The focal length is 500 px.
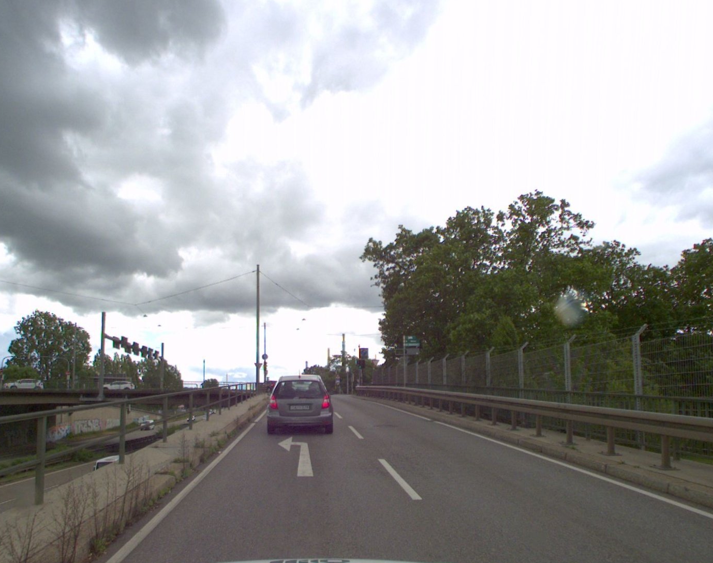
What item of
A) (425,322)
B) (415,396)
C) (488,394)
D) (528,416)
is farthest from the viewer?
(425,322)

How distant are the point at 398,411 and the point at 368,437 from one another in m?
9.39

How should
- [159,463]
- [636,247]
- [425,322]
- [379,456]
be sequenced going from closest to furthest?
[159,463], [379,456], [425,322], [636,247]

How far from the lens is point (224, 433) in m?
11.4

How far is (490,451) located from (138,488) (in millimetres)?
7134

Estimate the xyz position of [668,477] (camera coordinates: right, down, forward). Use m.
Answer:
(4.05, 2.56, 6.72)

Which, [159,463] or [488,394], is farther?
[488,394]

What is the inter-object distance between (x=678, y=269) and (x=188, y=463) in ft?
194

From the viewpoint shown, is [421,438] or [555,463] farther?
[421,438]

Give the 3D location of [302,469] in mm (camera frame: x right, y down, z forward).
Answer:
(-876, 2985, 7679)

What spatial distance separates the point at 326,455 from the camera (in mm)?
9073

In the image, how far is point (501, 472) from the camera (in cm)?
764

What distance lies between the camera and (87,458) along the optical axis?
39670mm

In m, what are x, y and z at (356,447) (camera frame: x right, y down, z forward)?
(-0.01, 3.44, 10.23)

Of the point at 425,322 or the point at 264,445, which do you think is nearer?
the point at 264,445

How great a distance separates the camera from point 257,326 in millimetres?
45053

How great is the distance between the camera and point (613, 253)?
5721 cm

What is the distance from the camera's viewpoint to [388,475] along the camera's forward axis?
731 centimetres

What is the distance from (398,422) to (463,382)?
14.7 feet

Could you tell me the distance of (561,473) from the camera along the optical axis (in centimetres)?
761

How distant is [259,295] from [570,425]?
125ft

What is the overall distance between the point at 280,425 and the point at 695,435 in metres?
8.35

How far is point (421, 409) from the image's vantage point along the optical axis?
2028cm
